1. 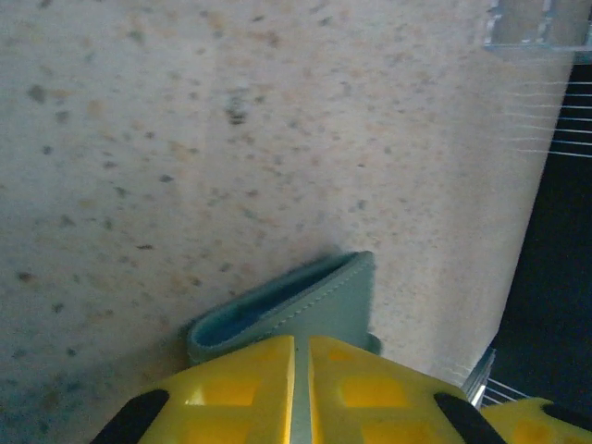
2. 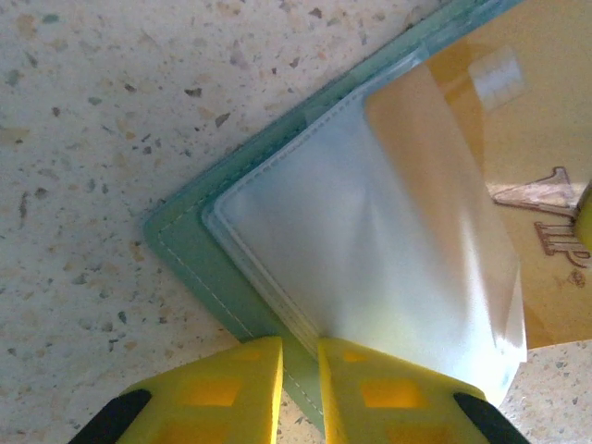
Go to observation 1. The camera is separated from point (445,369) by 35.7 centimeters.
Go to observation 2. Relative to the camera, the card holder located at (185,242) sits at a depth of 8.1 centimeters.
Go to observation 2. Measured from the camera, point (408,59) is 8.3 centimeters away.
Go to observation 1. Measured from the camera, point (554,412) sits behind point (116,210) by 5.0 centimeters.
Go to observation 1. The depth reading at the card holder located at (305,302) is 9.9 centimeters.
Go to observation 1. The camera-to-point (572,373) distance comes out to 59.8 centimeters.
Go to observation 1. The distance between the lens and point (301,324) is 9.7 centimeters.
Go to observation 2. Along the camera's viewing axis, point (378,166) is 8.5 centimeters out.
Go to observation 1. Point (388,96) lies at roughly 13.9 centimeters from the camera.
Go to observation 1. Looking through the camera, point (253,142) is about 9.2 centimeters away.
